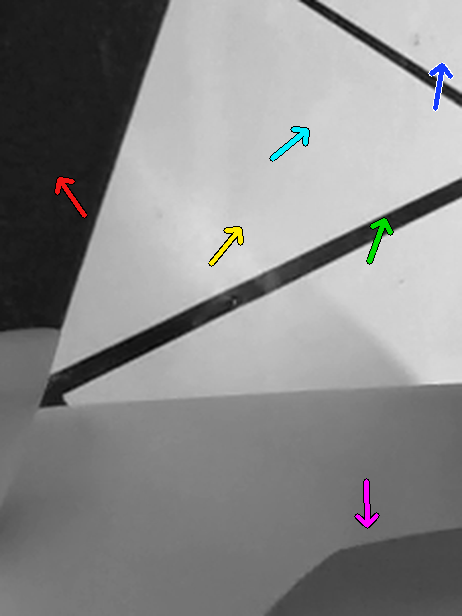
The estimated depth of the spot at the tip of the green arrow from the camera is 0.133m.
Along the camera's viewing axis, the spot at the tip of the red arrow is 0.061m out.
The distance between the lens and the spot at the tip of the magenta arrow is 0.094m.
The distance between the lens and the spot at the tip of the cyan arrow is 0.149m.
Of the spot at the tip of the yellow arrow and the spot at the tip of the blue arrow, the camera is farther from the spot at the tip of the blue arrow.
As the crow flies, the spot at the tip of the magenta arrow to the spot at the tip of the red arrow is 0.056m.
